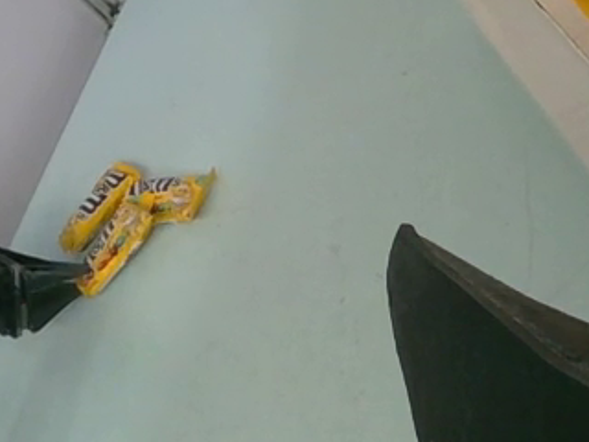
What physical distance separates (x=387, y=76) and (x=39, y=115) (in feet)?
1.904

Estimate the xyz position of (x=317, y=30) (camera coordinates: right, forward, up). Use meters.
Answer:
(0.023, 0.873, 0.210)

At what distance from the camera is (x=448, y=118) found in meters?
0.713

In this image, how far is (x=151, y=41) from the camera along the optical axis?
105.9cm

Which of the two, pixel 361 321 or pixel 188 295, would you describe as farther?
pixel 188 295

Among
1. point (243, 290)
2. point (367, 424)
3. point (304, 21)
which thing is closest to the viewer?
point (367, 424)

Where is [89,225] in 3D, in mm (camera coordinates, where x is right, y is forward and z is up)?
(-234, 881, -6)

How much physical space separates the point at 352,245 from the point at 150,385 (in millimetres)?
233

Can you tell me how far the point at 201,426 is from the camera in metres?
0.691

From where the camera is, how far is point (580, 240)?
59.4 centimetres

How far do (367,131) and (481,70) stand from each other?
11.4 centimetres

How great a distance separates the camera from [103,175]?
0.916 meters

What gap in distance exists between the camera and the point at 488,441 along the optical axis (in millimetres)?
110

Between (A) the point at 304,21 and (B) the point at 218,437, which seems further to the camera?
(A) the point at 304,21

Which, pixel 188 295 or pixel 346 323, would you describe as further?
pixel 188 295

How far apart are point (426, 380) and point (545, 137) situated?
0.552 m

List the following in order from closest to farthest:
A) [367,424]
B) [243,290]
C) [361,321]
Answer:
[367,424] < [361,321] < [243,290]

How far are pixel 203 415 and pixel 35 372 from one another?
250 mm

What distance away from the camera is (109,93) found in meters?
1.054

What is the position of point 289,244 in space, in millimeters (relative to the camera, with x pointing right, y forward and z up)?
(-7, 741, -20)

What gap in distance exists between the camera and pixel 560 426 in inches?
3.59

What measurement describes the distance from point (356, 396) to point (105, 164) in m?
0.487

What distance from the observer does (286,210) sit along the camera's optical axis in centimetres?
76.2
